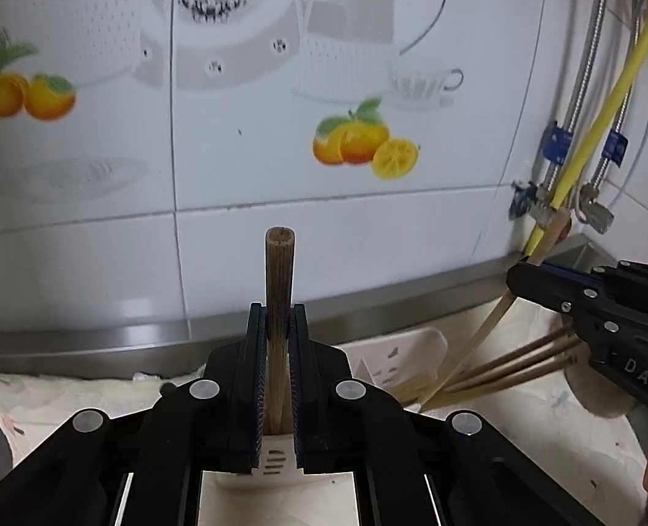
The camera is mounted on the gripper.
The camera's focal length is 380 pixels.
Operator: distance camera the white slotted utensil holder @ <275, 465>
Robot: Close to 25.9 centimetres.
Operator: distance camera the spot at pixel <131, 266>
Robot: Close to 26.2 centimetres.
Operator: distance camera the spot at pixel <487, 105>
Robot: Close to 30.4 centimetres.
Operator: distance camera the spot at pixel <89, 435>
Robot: Close to 6.1 centimetres.
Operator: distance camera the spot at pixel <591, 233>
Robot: Close to 55.4 centimetres.
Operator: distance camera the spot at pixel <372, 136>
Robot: Close to 27.6 centimetres.
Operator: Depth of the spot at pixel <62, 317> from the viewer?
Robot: The depth is 26.3 centimetres.
